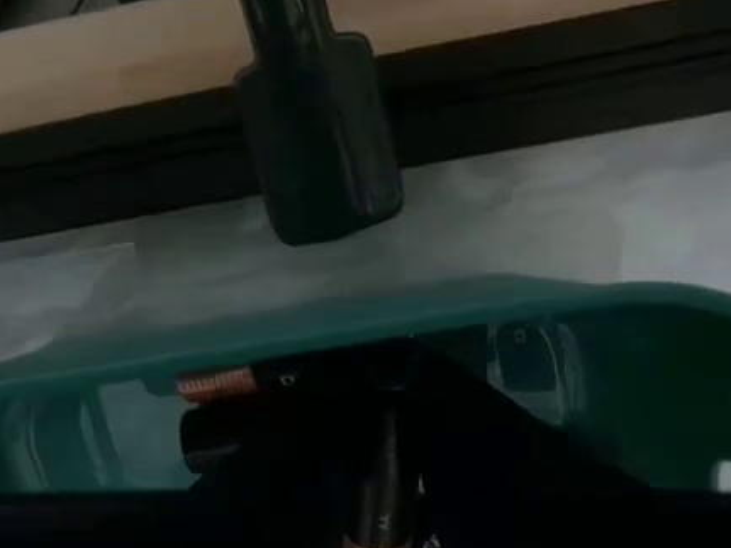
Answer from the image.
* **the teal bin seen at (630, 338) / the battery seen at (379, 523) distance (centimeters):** 5.6
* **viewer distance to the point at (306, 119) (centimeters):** 8.6
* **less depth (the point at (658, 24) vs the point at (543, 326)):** point at (658, 24)
